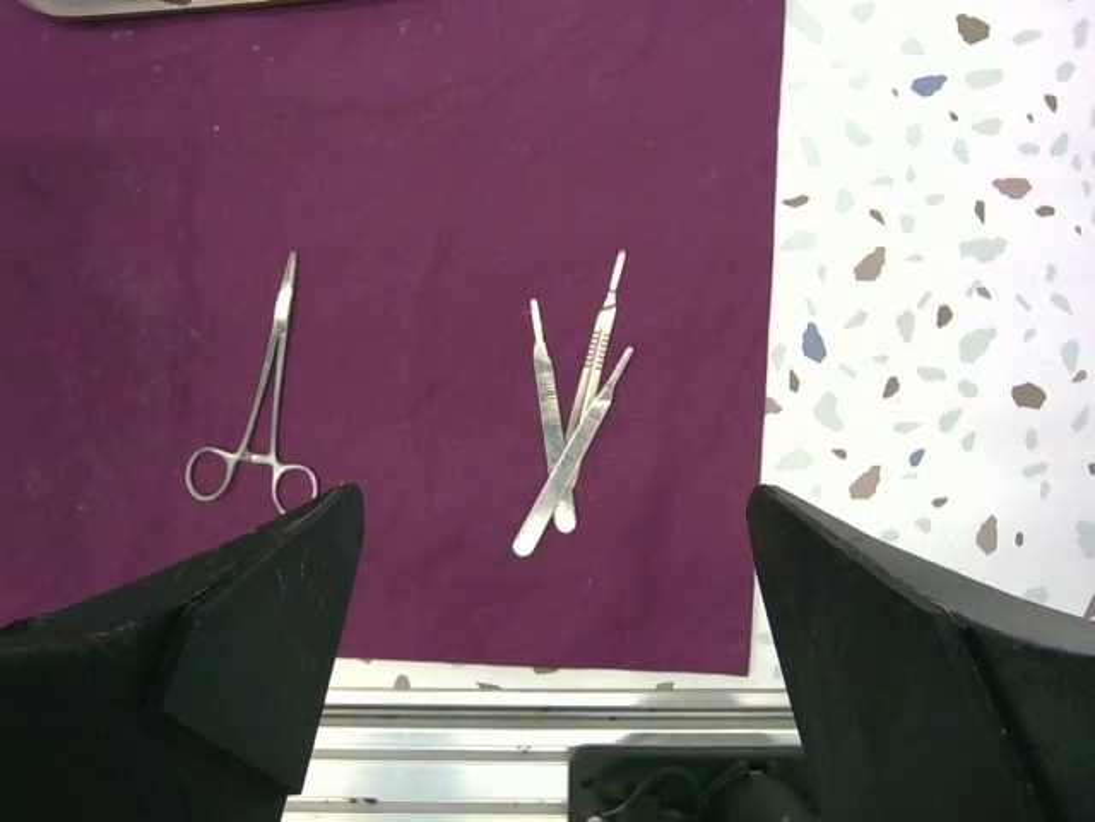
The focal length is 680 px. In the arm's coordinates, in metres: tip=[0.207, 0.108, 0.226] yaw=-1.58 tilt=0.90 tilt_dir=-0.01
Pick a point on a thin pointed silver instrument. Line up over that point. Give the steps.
Thin pointed silver instrument: pixel (603, 329)
Spot straight below the gripper: (562, 465)
Gap right in the image ≈ 0.022 m
Gap up in the image ≈ 0.072 m
Image right, in the arm's axes = (cos(yaw), sin(yaw)) = (cos(-1.58), sin(-1.58)) = (-0.009, -1.000)
Image up, in the arm's axes = (-sin(yaw), cos(yaw)) = (1.000, -0.009)
Move = gap right · image right + gap up · image up = 0.022 · (-0.009, -1.000) + 0.072 · (1.000, -0.009) = (0.072, -0.023) m
New position = tip + move = (0.207, 0.108) + (0.072, -0.023) = (0.279, 0.085) m
Distance to move = √(0.072² + (-0.023)²) = 0.076 m
Lined up before the move (within 0.02 m)? 0.076 ≥ 0.02, so no
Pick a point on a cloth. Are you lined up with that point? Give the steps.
Cloth: pixel (457, 158)
Spot straight below the gripper: (562, 465)
Gap right in the image ≈ -0.056 m
Gap up in the image ≈ 0.163 m
Image right, in the arm's axes = (cos(yaw), sin(yaw)) = (cos(-1.58), sin(-1.58)) = (-0.009, -1.000)
Image up, in the arm's axes = (-sin(yaw), cos(yaw)) = (1.000, -0.009)
Move = gap right · image right + gap up · image up = -0.056 · (-0.009, -1.000) + 0.163 · (1.000, -0.009) = (0.164, 0.055) m
New position = tip + move = (0.207, 0.108) + (0.164, 0.055) = (0.371, 0.163) m
Distance to move = √(0.164² + 0.055²) = 0.173 m
Lined up (within 0.02 m)? 0.173 ≥ 0.02, so no
